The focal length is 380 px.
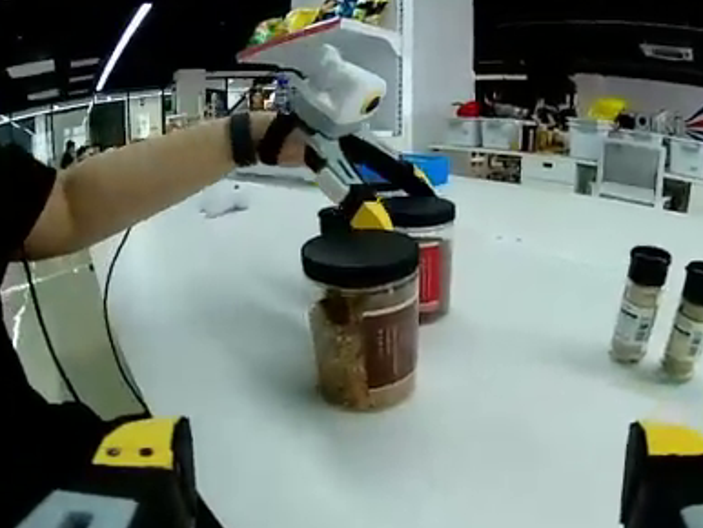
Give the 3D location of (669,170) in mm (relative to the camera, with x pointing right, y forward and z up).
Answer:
(1861, 1654, 541)

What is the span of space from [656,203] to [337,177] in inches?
91.52

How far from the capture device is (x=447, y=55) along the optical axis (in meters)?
3.054

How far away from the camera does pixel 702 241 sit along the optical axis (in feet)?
1.857

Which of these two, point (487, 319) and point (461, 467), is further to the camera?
point (487, 319)

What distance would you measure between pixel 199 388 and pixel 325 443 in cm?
13.1

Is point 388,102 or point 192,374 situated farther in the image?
point 388,102

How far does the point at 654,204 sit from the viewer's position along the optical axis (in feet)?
5.793

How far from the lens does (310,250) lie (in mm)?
271

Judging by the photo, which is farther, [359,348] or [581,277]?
[581,277]

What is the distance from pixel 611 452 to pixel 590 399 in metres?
0.062

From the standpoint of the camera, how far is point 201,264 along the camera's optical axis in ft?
1.964

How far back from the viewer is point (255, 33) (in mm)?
1412

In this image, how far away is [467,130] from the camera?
2728mm

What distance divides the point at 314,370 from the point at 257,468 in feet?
0.390

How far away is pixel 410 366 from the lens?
0.285 m

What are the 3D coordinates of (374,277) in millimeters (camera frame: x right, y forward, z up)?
(14, 241, -9)
